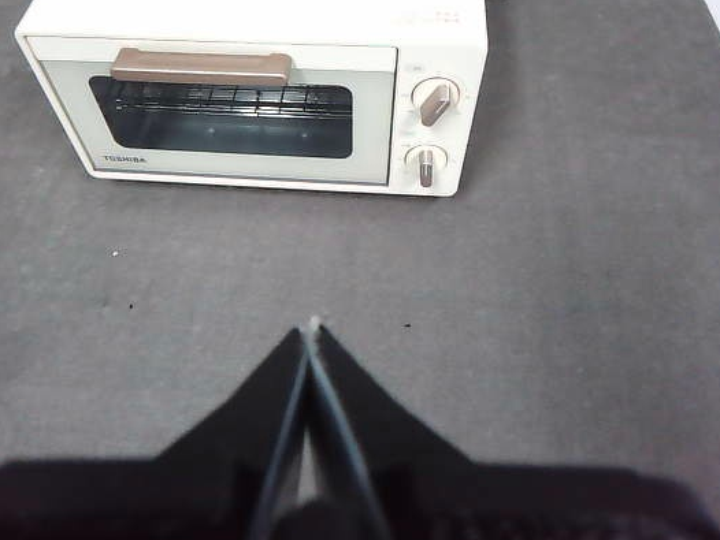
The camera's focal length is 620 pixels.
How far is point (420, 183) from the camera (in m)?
0.556
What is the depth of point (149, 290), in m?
0.566
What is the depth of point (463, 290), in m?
0.559
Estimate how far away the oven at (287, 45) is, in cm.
47.0
